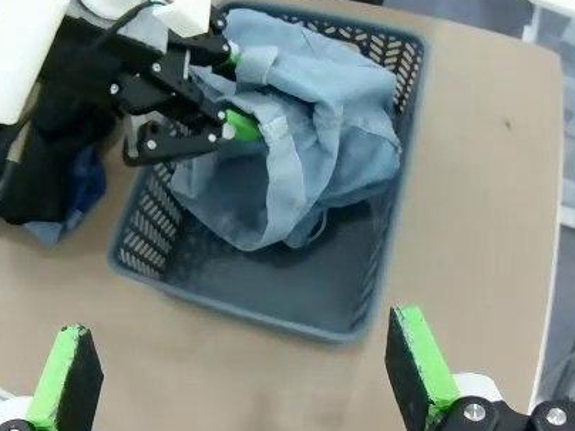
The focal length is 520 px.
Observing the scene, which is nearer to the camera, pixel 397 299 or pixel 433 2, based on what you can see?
pixel 397 299

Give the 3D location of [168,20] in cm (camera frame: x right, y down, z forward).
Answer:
(-5.0, -8.3, 20.6)

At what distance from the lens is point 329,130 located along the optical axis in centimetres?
36.9

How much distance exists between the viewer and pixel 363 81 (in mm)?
401

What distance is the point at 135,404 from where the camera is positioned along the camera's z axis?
1.587 feet

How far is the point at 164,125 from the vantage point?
32.5 centimetres

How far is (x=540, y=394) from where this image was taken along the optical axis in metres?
1.278

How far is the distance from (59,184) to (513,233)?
0.485 meters

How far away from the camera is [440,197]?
0.547 m

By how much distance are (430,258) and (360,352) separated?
0.121 m

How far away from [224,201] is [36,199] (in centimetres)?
20.3

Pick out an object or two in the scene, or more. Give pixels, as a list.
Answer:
- grey basket (281,306)

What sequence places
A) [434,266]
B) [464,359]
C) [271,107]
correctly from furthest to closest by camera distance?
[434,266], [464,359], [271,107]

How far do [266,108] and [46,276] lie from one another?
0.346m

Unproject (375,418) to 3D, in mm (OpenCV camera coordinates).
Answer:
(85, 196, 470)

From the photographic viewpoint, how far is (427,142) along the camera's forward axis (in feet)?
1.870

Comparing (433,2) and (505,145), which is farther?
(433,2)

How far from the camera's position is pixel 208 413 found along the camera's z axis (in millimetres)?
480
